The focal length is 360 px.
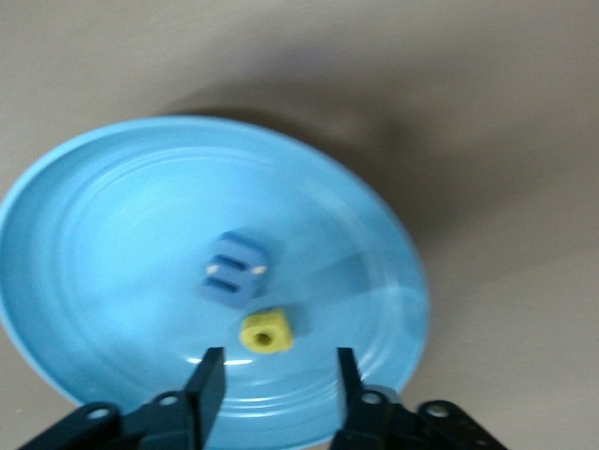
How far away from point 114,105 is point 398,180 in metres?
0.123

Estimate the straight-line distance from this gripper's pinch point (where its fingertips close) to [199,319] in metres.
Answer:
0.053

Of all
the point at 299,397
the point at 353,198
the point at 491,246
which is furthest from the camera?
the point at 299,397

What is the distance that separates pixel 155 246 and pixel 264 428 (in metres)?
0.128

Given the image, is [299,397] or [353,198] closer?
[353,198]

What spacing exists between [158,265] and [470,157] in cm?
15.1

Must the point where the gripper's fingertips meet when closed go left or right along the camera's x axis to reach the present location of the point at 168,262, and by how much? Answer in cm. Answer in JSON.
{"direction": "left", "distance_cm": 5.5}

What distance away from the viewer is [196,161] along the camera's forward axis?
14.9 centimetres

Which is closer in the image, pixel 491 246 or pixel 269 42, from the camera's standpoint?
pixel 269 42

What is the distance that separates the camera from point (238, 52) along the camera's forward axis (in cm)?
13.7

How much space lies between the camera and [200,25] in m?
0.133

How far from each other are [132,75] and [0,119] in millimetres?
63

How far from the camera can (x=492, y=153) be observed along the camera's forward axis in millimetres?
151

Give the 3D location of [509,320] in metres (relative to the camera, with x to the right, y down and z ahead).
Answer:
(0.110, 0.048, 0.192)

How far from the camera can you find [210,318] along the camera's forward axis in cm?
19.0

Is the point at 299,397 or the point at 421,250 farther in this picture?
the point at 299,397

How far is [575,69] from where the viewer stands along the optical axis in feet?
0.443

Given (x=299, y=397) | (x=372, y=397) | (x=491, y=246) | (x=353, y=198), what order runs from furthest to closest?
1. (x=299, y=397)
2. (x=491, y=246)
3. (x=353, y=198)
4. (x=372, y=397)

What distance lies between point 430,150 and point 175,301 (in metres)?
0.143

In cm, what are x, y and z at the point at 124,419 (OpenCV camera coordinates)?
(-5.5, 5.9, 11.2)

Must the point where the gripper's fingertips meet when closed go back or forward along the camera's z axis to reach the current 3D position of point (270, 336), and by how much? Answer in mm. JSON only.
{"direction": "forward", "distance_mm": 22}

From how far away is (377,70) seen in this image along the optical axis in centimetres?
13.8

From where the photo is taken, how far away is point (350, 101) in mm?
143

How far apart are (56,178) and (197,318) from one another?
3.64 inches

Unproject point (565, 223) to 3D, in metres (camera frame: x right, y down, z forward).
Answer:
(0.120, -0.003, 0.164)

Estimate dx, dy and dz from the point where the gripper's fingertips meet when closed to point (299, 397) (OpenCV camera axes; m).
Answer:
(0.008, 0.035, 0.045)

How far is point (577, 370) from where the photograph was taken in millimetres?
207
